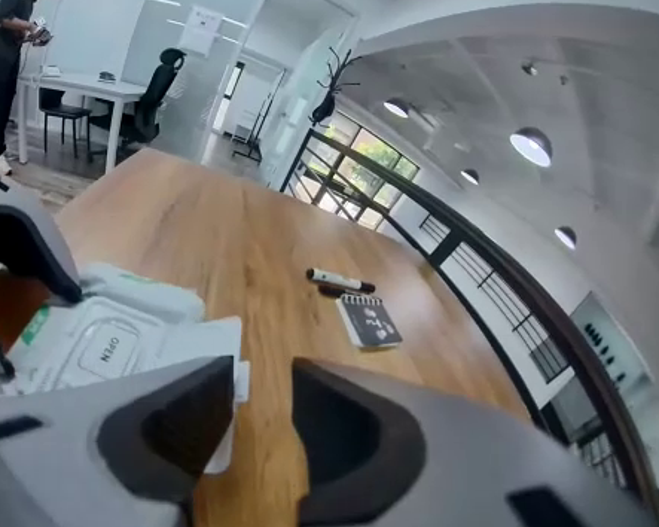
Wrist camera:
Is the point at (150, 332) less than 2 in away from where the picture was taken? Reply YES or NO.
NO
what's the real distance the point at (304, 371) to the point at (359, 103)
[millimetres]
Roughly 5592 mm
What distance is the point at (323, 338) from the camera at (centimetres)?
Roughly 27.3 cm
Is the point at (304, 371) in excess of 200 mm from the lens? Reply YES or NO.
NO
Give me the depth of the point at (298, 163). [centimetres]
Roughly 203.2 cm
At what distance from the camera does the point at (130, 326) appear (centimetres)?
Roughly 10.8 cm
